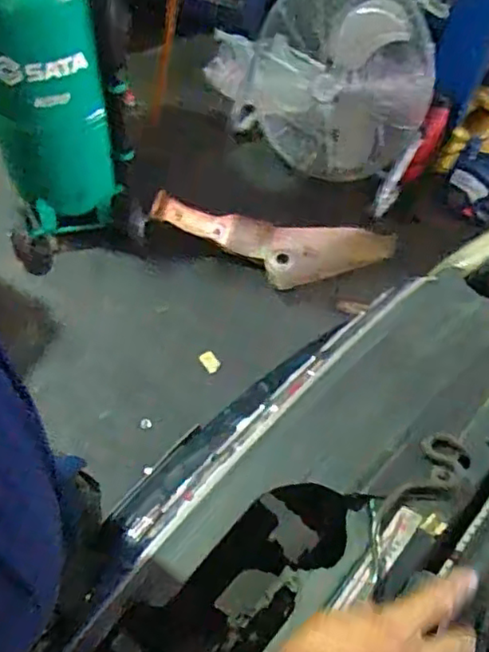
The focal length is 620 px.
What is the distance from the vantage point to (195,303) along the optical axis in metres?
1.895

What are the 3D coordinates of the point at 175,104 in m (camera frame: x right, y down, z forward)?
(-0.263, -0.816, 2.450)

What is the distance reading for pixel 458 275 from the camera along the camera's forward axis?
769 mm

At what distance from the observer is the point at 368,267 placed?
1.880 metres

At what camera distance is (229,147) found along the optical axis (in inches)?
93.32

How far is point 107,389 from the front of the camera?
68.72 inches

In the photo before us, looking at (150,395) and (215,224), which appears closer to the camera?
(150,395)

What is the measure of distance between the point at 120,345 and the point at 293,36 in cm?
103.4

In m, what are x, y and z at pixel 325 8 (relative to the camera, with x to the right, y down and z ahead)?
(0.212, -0.852, 1.856)

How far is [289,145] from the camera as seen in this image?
219.0cm

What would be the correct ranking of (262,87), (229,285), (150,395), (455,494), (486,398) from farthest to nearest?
(262,87) > (229,285) > (150,395) > (486,398) > (455,494)

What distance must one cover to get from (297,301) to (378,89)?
621mm

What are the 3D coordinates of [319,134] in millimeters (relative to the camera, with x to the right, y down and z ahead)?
(230, -592, 2094)

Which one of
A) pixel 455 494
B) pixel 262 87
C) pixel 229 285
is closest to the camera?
pixel 455 494

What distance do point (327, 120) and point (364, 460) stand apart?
1.626m

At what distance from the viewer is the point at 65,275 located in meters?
1.896

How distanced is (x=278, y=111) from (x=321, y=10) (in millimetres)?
347

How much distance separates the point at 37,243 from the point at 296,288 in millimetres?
789

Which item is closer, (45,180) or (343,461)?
(343,461)

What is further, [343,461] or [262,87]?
[262,87]

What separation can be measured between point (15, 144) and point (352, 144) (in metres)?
1.005

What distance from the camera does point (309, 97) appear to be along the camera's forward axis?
2.024 m

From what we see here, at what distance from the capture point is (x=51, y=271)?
6.190ft
